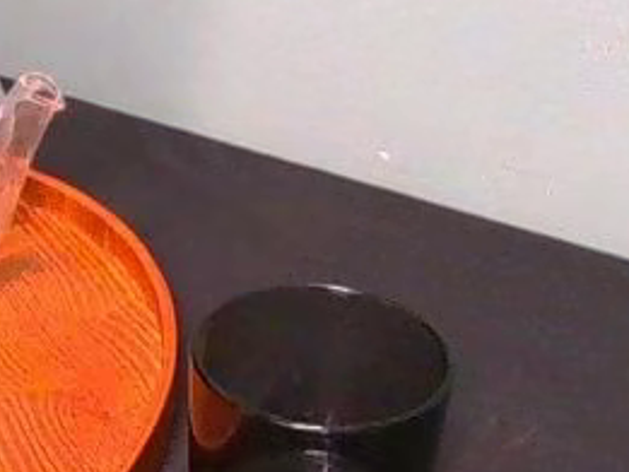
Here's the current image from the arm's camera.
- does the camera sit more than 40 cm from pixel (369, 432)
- No.
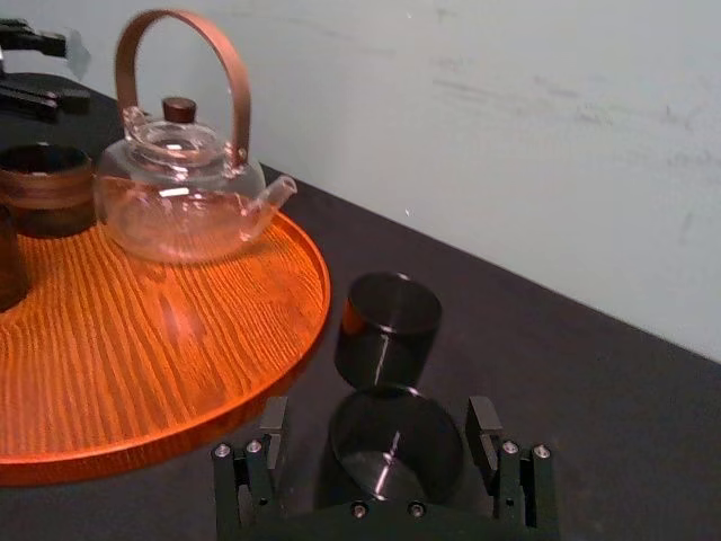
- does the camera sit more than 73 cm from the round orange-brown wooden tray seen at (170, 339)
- No.
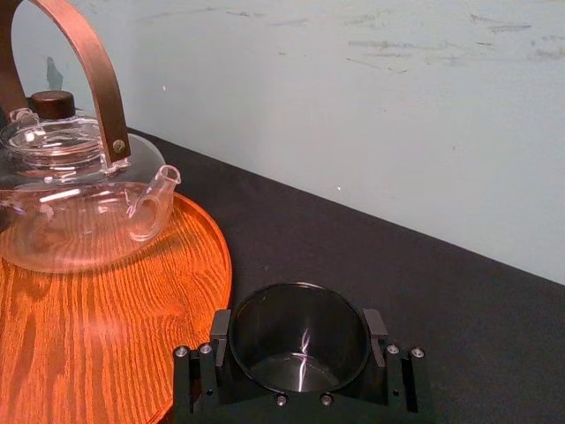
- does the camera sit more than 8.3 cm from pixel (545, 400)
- Yes.
